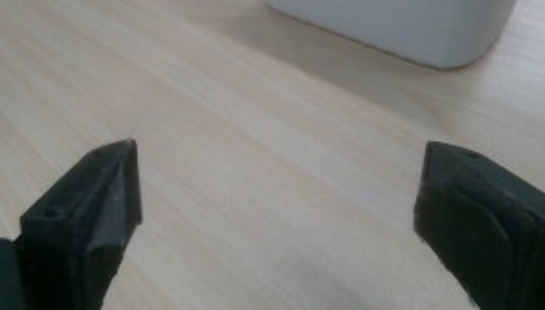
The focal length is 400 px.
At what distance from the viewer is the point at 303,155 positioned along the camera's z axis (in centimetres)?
19.0

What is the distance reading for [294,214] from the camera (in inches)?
6.80

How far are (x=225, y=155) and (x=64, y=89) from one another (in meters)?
0.127

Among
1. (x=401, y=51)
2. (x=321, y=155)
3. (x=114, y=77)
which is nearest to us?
(x=321, y=155)

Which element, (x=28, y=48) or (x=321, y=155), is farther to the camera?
(x=28, y=48)

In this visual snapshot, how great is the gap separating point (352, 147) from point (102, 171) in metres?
0.133

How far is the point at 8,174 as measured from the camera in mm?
206

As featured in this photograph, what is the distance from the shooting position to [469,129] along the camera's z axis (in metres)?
0.188

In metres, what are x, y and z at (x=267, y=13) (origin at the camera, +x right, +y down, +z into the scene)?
(-0.004, -0.096, 0.262)

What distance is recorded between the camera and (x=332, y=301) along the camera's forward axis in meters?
0.150

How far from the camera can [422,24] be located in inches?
7.57

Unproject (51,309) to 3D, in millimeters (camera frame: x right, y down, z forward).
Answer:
(-38, 27, 66)

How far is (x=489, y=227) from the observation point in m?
0.079

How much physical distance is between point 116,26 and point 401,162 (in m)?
0.220

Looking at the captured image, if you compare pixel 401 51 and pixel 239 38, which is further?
pixel 239 38

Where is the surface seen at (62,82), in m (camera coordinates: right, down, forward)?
(-0.139, -0.048, 0.247)

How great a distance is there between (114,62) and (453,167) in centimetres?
22.8

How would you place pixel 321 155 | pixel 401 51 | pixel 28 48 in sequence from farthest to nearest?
pixel 28 48 > pixel 401 51 > pixel 321 155

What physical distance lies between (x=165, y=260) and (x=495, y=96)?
6.78 inches

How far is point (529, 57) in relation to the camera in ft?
0.688

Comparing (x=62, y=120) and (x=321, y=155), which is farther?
(x=62, y=120)

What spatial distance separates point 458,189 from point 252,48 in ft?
0.590

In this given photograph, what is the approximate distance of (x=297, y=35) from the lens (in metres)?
0.244
